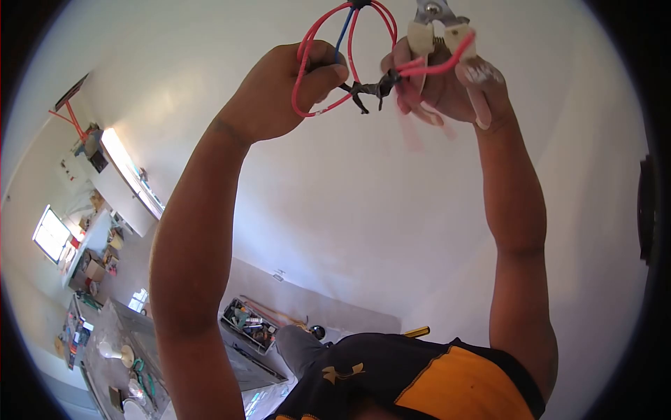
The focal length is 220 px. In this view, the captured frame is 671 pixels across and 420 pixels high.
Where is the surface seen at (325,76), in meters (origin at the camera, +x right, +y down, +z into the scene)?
(-0.001, -0.112, 0.156)

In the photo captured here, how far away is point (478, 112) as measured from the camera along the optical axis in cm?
14.3

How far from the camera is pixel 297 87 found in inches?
5.48

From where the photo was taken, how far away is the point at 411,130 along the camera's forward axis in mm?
610

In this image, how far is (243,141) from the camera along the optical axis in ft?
0.524

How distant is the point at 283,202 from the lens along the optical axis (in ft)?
4.080

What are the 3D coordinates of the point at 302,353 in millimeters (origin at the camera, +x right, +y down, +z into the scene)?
(-74, 435, 545)

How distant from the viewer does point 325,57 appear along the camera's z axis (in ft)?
0.526

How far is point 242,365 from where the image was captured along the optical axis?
4.317 feet

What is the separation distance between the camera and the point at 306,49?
0.129 metres

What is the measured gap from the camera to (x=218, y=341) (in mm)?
184

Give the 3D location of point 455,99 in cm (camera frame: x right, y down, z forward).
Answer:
(13.3, -11.3, 17.0)
